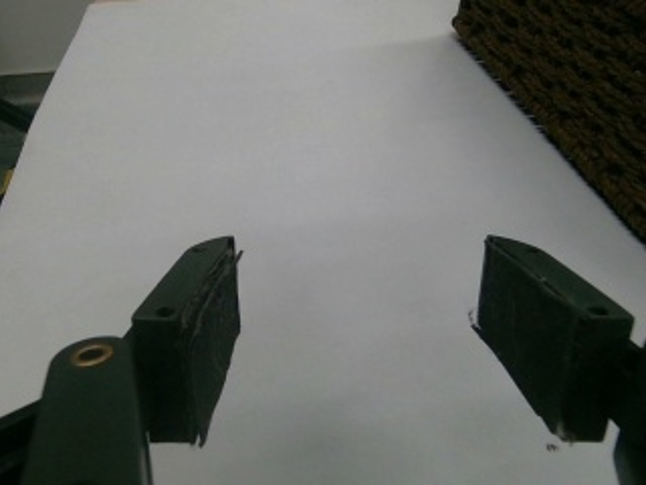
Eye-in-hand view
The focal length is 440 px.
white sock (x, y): white sock not visible
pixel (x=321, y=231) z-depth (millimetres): 191
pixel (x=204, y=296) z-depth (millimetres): 78
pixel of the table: (x=321, y=130)
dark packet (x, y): not in view
